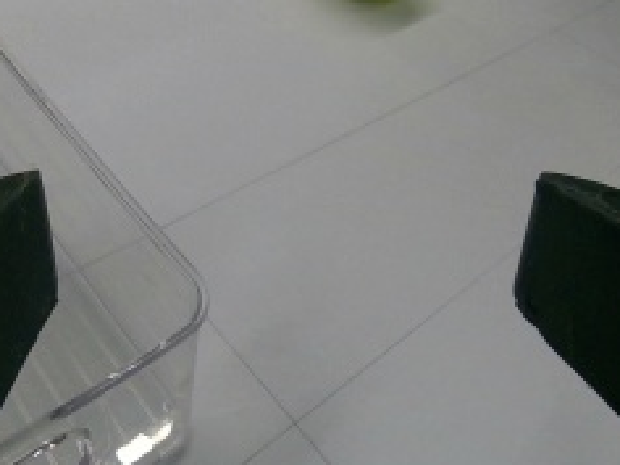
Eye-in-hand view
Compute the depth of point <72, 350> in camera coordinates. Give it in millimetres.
about 181 mm
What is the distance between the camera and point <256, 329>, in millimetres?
about 201 mm
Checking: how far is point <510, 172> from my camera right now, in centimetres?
about 28.5 cm
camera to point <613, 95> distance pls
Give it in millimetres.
about 346 mm
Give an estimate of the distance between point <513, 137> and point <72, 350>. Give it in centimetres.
about 23.5 cm
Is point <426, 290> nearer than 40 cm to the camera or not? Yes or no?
yes
